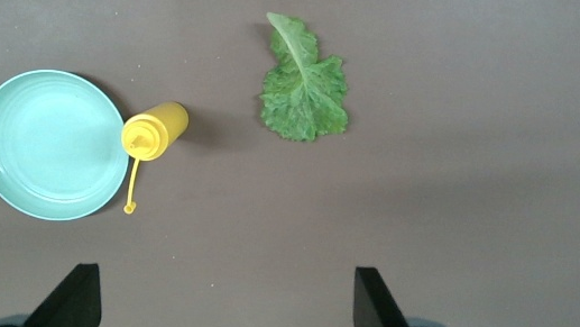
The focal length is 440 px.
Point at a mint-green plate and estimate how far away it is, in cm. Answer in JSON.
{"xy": [51, 153], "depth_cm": 57.5}
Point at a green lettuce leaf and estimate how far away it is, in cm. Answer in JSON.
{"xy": [305, 88], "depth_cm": 54.4}
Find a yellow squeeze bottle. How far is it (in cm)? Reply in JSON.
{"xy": [150, 130], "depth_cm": 42.2}
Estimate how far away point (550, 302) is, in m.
0.61
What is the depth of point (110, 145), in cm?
56.9
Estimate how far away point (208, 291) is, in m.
0.61
